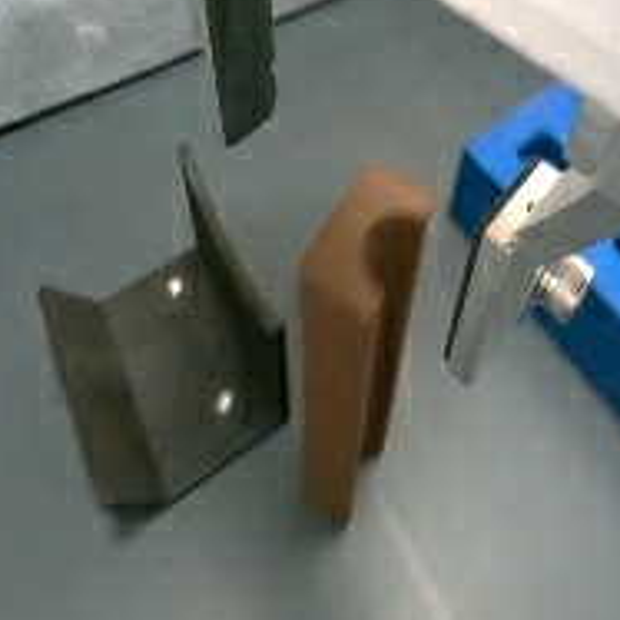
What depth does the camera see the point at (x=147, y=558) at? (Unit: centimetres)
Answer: 27.5 cm.
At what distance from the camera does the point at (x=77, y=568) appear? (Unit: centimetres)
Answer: 27.3 cm.
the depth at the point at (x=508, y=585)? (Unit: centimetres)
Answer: 26.7 cm.
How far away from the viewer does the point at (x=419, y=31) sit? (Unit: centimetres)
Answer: 49.3 cm.
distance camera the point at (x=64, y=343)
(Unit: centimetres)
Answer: 29.4 cm.
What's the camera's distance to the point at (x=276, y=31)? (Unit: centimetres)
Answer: 49.3 cm.
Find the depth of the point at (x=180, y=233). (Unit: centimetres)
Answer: 37.8 cm.
